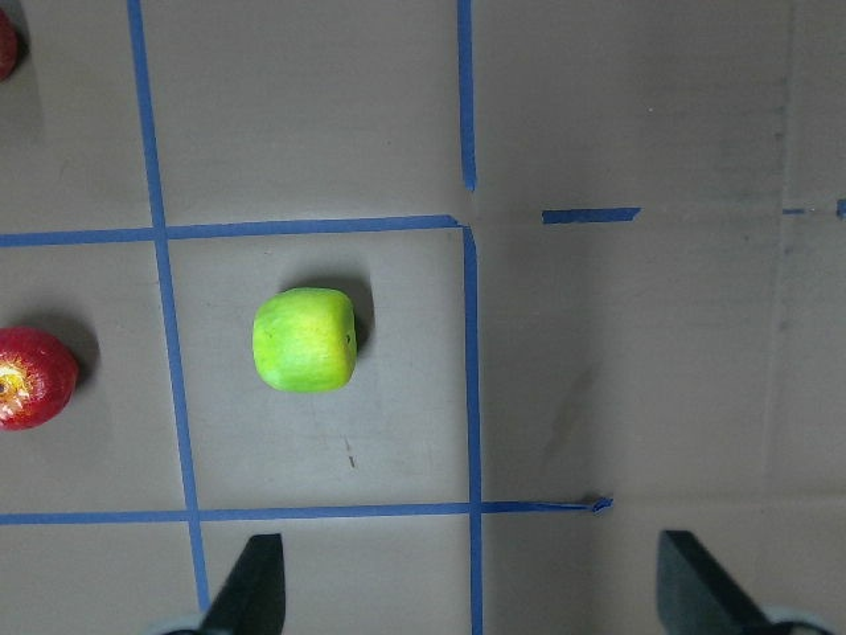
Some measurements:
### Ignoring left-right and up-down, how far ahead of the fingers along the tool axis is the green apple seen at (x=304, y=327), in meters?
0.260

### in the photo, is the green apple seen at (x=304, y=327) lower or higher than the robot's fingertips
higher

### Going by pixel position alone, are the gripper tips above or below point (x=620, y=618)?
above

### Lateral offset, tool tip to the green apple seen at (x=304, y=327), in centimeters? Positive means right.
-9.6

